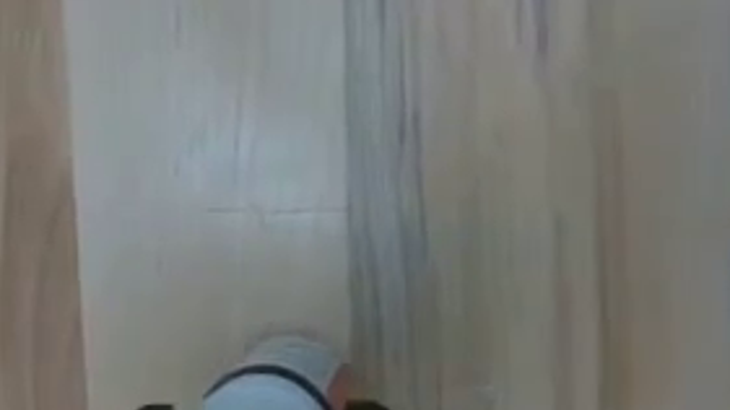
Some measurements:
By my estimate, point 53,395 is fourteen centimetres from the camera.
By my estimate, point 635,214 is thirteen centimetres from the camera.
By my estimate, point 702,328 is thirteen centimetres from the camera.
By my estimate, point 183,154 is thirteen centimetres from the camera.
By my estimate, point 1,294 is fourteen centimetres from the camera.
By my estimate, point 110,245 is fourteen centimetres from the camera.
The camera's distance to point 136,48 comes out to thirteen centimetres.
The 3D distance between point 183,154 and point 1,294 comes to four centimetres.
